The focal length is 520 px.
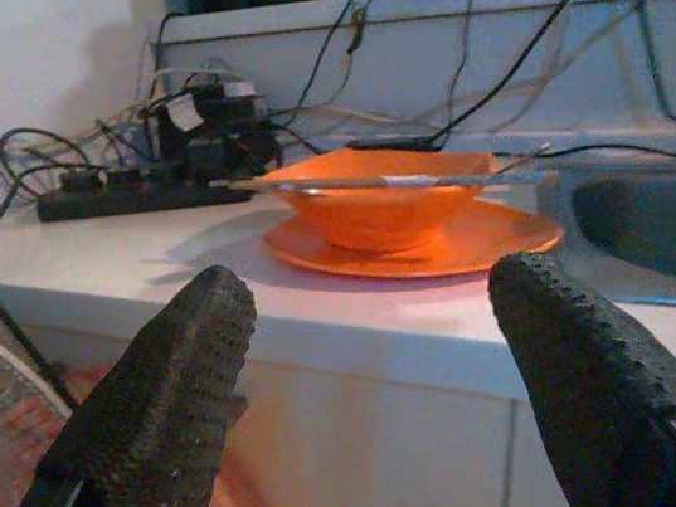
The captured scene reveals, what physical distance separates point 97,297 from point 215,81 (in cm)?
54.9

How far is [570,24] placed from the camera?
2.062ft

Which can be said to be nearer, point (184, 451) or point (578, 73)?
point (184, 451)

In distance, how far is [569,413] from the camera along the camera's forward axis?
2.96 inches

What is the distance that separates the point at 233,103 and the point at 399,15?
0.870 ft

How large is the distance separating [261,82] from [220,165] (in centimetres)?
28.6

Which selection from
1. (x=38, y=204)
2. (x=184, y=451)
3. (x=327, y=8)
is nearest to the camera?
(x=184, y=451)

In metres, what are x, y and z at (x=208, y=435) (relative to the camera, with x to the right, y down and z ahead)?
(-0.020, 0.028, 0.077)

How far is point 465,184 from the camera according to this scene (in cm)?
33.4

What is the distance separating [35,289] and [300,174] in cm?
23.3

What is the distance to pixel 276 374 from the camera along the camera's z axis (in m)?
0.339

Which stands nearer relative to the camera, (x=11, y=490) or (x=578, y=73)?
(x=11, y=490)

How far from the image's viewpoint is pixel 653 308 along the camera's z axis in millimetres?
295

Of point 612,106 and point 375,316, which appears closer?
point 375,316

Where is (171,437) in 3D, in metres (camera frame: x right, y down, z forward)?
(-0.022, 0.024, 0.066)

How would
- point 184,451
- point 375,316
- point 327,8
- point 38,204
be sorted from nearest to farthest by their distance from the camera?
point 184,451 → point 375,316 → point 38,204 → point 327,8

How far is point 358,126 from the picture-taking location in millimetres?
782

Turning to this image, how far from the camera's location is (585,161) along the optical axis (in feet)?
2.157

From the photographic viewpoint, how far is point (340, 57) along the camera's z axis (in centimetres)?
75.0

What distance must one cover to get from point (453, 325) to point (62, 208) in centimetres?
47.8

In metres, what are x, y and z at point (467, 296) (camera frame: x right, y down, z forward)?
(0.083, 0.028, 0.326)

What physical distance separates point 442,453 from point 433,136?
1.643 feet

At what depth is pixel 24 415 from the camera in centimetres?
33.0
